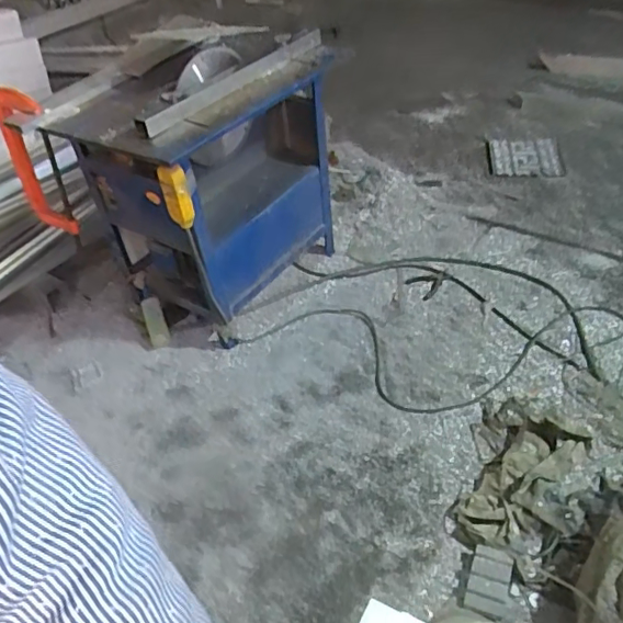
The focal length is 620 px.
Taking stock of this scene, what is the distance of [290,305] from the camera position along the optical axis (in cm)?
173.4

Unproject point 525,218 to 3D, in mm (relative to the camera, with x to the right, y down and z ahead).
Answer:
(648, -280, 1859)

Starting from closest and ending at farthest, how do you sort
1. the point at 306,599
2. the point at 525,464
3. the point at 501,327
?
1. the point at 306,599
2. the point at 525,464
3. the point at 501,327

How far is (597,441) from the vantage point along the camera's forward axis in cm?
133.2

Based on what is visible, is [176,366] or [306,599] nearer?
[306,599]

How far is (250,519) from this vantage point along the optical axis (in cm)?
132.0

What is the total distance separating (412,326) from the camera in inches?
65.37

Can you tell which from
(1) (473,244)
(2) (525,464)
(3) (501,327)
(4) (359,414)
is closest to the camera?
(2) (525,464)

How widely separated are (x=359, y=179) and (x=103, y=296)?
89.7cm

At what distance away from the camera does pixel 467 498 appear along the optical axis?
1.280 meters

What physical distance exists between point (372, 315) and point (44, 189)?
3.130 ft

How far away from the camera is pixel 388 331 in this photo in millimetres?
1648

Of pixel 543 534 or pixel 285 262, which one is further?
pixel 285 262

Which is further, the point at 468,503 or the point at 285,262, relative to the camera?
the point at 285,262

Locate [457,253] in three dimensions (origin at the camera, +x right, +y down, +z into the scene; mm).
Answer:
(430, -169, 1806)

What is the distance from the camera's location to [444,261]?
70.06 inches

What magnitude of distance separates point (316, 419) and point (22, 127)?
0.962m

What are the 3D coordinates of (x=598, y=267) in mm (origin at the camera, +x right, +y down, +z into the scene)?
(804, -125, 1724)

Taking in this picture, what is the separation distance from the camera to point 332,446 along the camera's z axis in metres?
1.409

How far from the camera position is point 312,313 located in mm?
1719

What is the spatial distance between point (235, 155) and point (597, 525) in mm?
1183

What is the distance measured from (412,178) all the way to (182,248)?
34.04 inches

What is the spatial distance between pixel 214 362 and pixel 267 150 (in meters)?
0.575
